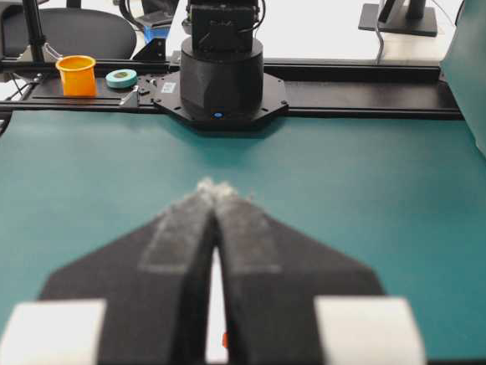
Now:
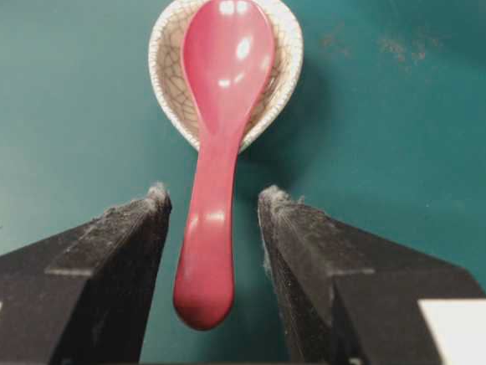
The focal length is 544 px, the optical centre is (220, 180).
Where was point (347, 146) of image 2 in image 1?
out of view
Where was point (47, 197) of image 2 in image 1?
out of view
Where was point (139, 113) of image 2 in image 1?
out of view
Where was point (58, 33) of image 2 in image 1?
out of view
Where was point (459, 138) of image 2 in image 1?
out of view
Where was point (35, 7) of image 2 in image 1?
out of view
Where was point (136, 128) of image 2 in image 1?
out of view
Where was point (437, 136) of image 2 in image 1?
out of view
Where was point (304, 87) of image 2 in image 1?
out of view
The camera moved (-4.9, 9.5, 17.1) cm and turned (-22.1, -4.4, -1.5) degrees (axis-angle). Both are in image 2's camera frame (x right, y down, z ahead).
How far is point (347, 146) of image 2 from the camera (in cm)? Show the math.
In image 1: out of view, so can't triangulate
Depth ~ 22.9 cm
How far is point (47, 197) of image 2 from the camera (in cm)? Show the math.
In image 1: out of view, so can't triangulate
Depth ~ 21.6 cm
